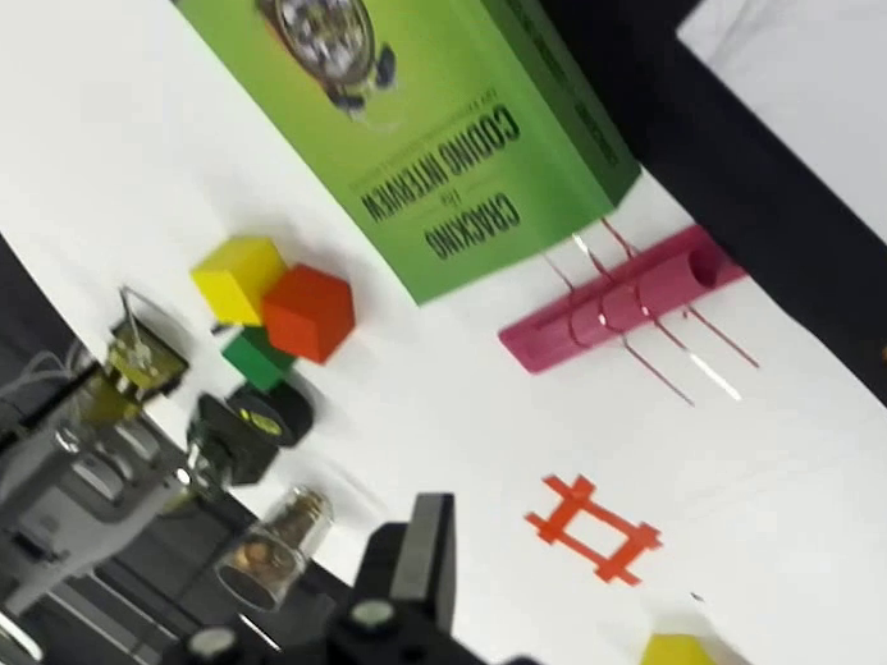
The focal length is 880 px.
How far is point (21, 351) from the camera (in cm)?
297.8
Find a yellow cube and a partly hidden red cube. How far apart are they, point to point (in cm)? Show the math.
Yellow cube: pixel (238, 274), depth ≈ 68.6 cm
Partly hidden red cube: pixel (306, 299), depth ≈ 69.2 cm
Offset across the image ≈ 5.5 cm
Depth offset = 69.2 − 68.6 = 0.6 cm
Straight-line distance = √(offset across the image² + depth offset²) = √(5.5² + 0.6²) = 5.5 cm
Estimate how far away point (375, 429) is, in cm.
83.0
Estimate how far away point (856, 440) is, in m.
0.57
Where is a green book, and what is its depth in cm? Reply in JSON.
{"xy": [397, 56], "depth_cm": 45.9}
